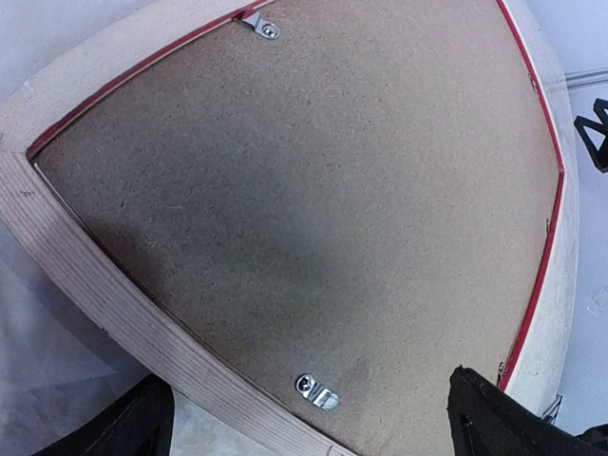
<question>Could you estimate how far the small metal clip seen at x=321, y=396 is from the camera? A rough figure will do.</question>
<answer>Depth: 5 inches.</answer>
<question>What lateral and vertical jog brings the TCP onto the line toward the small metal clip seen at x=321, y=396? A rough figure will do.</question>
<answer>Go 0 inches right and 1 inch down.</answer>
